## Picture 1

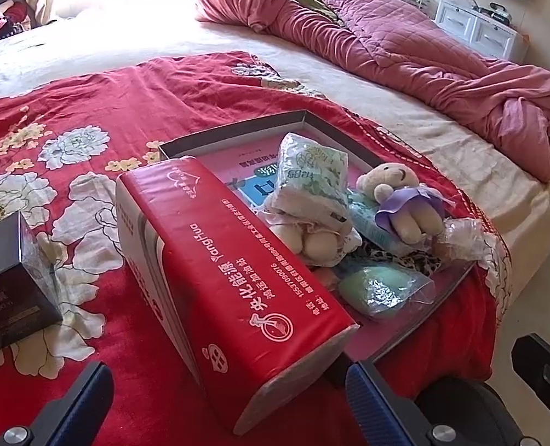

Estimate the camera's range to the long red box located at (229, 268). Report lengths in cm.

The long red box located at (229, 268) is at a depth of 17.6 cm.

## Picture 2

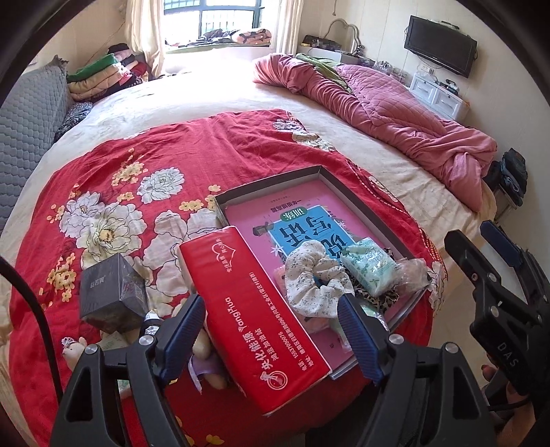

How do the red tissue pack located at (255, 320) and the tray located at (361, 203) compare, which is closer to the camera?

Between the red tissue pack located at (255, 320) and the tray located at (361, 203), the lens is nearest to the red tissue pack.

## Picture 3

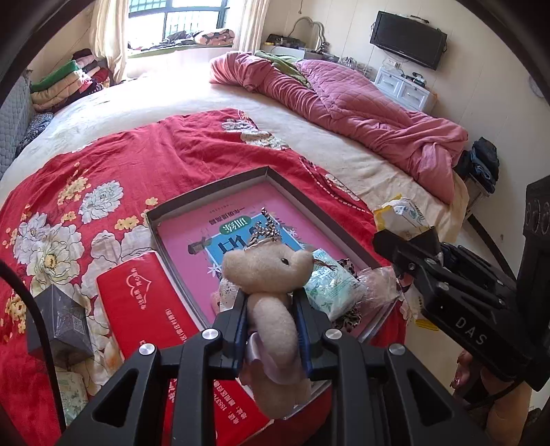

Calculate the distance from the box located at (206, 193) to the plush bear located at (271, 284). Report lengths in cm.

The 3D distance between the box located at (206, 193) and the plush bear located at (271, 284) comes to 25.1 cm.

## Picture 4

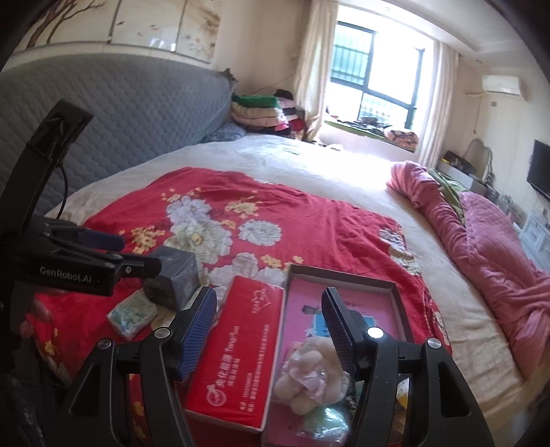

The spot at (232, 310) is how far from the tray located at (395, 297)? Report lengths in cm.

Measured in 3D, the distance from the tray located at (395, 297) to the spot at (232, 310) is 31.4 cm.

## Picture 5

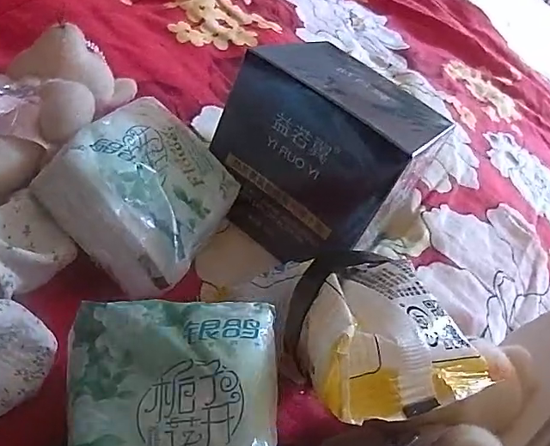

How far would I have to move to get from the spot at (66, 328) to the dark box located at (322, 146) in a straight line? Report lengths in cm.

The spot at (66, 328) and the dark box located at (322, 146) sit about 10.7 cm from each other.

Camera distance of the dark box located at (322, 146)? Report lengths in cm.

Looking through the camera, the dark box located at (322, 146) is about 19.0 cm away.

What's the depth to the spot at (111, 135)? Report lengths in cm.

The estimated depth of the spot at (111, 135) from the camera is 16.7 cm.

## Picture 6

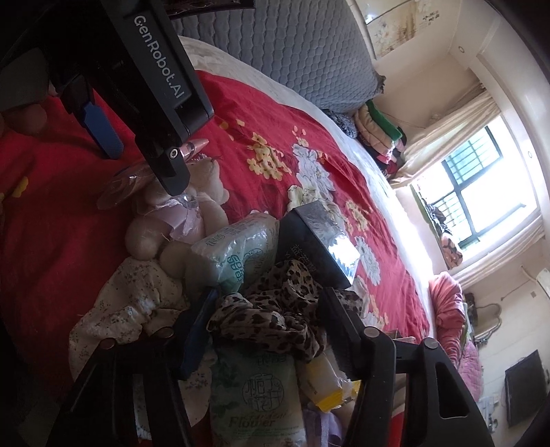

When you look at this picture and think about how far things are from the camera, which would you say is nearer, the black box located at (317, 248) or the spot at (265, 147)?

Between the black box located at (317, 248) and the spot at (265, 147), the one closer to the camera is the black box located at (317, 248).

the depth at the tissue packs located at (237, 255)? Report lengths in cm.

The tissue packs located at (237, 255) lies at roughly 11.2 cm from the camera.

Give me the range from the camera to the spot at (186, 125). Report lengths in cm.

From where the picture was taken, the spot at (186, 125) is about 6.0 cm away.

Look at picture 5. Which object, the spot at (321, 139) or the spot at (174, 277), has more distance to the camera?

In terms of distance to the camera, between the spot at (321, 139) and the spot at (174, 277) the larger belongs to the spot at (321, 139).

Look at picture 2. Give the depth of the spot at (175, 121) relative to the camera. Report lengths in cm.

The range from the camera to the spot at (175, 121) is 56.4 cm.

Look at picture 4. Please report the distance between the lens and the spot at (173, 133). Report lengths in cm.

In camera coordinates, the spot at (173, 133) has a depth of 103.5 cm.

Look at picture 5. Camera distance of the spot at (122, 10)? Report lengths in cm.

Along the camera's viewing axis, the spot at (122, 10) is 29.1 cm out.

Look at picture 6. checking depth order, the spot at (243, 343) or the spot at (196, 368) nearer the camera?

Checking the spot at (243, 343) against the spot at (196, 368), the one with less depth is the spot at (196, 368).

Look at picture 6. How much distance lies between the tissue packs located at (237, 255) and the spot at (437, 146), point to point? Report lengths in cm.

The 3D distance between the tissue packs located at (237, 255) and the spot at (437, 146) comes to 282.8 cm.

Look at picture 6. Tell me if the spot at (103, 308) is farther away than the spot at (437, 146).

No.

